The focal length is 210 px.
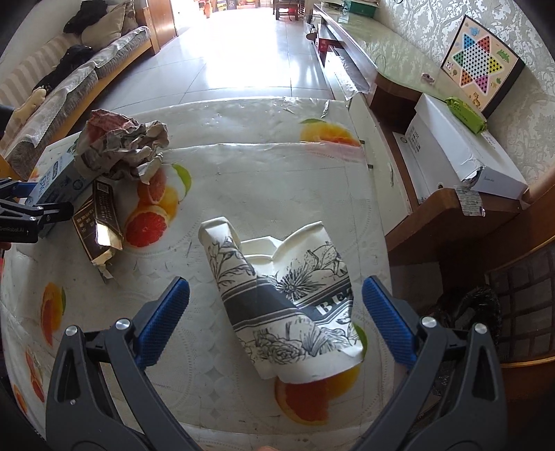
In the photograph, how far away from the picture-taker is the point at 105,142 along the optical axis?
11.5cm

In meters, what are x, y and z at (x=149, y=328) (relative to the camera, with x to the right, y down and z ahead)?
(-0.051, 0.045, 0.066)

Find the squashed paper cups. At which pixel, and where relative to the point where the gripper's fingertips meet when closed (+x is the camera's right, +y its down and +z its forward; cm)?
[277,301], offset (-0.1, -0.4, -5.1)

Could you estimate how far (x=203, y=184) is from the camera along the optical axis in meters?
0.160

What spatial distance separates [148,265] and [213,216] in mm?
61

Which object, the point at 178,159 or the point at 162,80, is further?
the point at 162,80

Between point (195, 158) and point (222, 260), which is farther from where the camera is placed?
point (195, 158)

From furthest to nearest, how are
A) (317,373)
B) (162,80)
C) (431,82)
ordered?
(162,80) > (431,82) > (317,373)

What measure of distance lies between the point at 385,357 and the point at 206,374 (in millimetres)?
114

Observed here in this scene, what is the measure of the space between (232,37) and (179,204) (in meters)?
2.199

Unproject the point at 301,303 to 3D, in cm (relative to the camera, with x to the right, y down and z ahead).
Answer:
(1.3, 4.4, 10.4)

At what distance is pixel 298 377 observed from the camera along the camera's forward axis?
63mm

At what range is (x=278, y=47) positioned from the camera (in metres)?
1.320

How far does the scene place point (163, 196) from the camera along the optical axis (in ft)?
0.511

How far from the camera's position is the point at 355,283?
126 millimetres

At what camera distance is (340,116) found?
19.9 centimetres

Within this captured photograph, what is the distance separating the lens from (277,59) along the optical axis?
1.182m

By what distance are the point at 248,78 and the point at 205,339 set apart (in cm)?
128.5
